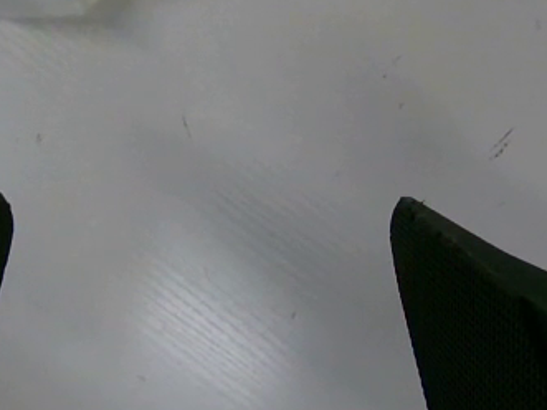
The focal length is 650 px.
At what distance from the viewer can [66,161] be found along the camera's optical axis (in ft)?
1.027

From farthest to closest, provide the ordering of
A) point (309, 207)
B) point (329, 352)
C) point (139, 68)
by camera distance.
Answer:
point (329, 352), point (309, 207), point (139, 68)

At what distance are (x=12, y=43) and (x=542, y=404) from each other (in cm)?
27.8

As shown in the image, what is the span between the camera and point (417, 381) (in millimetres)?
376

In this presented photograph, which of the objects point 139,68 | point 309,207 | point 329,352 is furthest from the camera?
point 329,352

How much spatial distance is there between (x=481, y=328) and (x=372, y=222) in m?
0.242

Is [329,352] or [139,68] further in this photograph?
[329,352]

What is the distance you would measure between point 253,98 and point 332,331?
0.134 meters

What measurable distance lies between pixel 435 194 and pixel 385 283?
0.054m

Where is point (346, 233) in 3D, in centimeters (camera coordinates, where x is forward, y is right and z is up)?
(34.3, 3.7, -1.4)

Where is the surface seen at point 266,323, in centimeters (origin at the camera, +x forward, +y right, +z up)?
(35.4, -0.4, -6.2)

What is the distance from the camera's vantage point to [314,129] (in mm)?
323

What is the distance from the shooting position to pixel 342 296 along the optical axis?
0.354m

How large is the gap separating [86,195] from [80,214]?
1.0 centimetres

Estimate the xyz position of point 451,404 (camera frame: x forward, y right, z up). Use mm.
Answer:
(116, 30, -33)

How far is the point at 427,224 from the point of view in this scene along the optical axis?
12.8 centimetres

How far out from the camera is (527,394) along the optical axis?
0.087 meters

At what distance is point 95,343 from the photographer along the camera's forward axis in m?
0.347

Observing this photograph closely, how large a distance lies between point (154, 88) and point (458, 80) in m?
0.150

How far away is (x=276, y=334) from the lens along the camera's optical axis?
357 millimetres

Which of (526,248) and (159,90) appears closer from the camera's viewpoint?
(159,90)

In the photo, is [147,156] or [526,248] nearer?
[147,156]

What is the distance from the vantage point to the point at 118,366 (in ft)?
1.156
